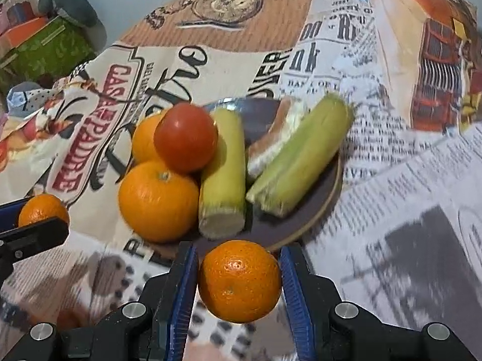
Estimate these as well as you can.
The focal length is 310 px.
For a two-finger grasp, how wide is the green corn husk at (x=314, y=145)? Tell me briefly. Answer: The green corn husk at (x=314, y=145) is roughly 3.4 centimetres across.
Guess how far the green corn husk at (x=314, y=145) is from the lens. Tell me briefly. Answer: In camera coordinates, the green corn husk at (x=314, y=145) has a depth of 22.4 centimetres.
what is distance between the small orange at (x=238, y=278) and the dark plate at (x=269, y=230)
Tell me briefly. Answer: The distance from the small orange at (x=238, y=278) to the dark plate at (x=269, y=230) is 12.2 centimetres.
